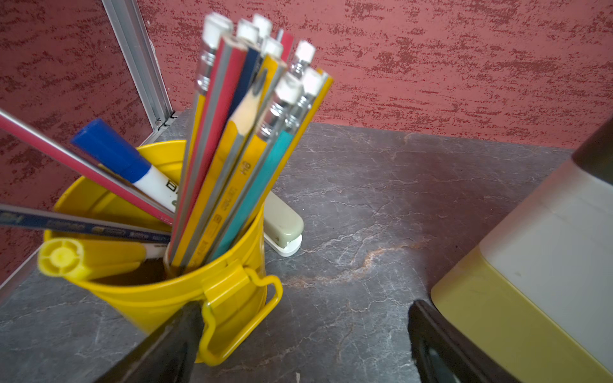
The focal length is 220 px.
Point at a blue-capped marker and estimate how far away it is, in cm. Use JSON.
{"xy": [112, 152], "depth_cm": 10.9}
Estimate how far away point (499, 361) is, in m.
0.155
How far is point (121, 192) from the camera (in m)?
0.118
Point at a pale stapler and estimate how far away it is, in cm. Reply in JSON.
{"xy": [284, 229], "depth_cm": 19.4}
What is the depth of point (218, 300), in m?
0.090
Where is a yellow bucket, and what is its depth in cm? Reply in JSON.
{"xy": [133, 292], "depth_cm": 7.7}
